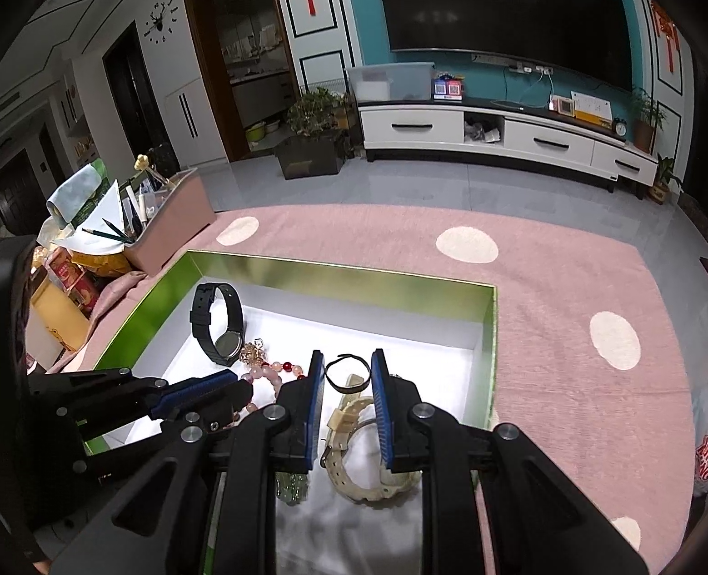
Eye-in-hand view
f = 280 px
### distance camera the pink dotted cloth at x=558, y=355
From the lens, the pink dotted cloth at x=558, y=355 is about 18.5 centimeters away.

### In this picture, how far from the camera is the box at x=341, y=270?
From where the picture was taken, the box at x=341, y=270 is about 19.1 centimeters away.

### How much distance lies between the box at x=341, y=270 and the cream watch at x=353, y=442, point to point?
Between the box at x=341, y=270 and the cream watch at x=353, y=442, the distance is 11.9 centimeters.

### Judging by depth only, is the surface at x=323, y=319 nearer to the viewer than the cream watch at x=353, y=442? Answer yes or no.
no

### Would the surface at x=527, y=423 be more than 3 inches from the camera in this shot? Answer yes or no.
yes

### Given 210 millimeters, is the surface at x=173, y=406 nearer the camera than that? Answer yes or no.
yes

